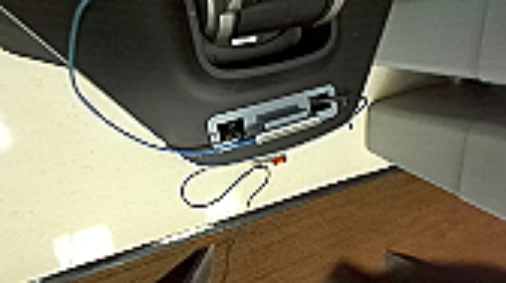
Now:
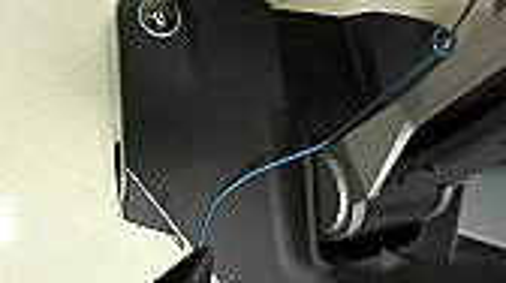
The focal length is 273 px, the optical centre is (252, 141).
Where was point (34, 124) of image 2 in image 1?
out of view
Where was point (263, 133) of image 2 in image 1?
out of view
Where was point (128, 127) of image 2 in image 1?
out of view
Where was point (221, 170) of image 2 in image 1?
out of view
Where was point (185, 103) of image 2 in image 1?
out of view
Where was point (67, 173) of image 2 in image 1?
out of view
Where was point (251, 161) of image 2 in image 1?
out of view
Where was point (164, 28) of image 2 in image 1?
out of view
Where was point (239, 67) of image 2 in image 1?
out of view
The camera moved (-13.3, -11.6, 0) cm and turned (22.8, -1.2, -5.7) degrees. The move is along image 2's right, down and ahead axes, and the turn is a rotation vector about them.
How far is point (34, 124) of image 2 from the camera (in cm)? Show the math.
Same point in image 1: out of view, so can't triangulate
Depth by eye ≈ 55.9 cm
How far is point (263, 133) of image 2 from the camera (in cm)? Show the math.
Same point in image 1: out of view, so can't triangulate
Depth by eye ≈ 38.6 cm
